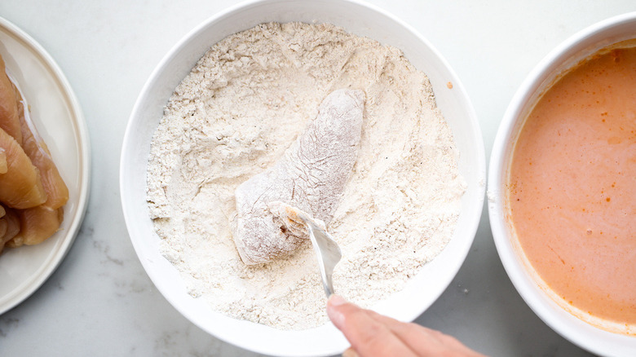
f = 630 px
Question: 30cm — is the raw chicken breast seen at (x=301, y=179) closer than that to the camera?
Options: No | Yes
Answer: No

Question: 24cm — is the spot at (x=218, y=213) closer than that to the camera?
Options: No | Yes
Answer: No

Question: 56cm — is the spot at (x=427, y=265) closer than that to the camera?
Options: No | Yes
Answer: Yes

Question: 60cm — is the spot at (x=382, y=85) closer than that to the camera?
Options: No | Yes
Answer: Yes

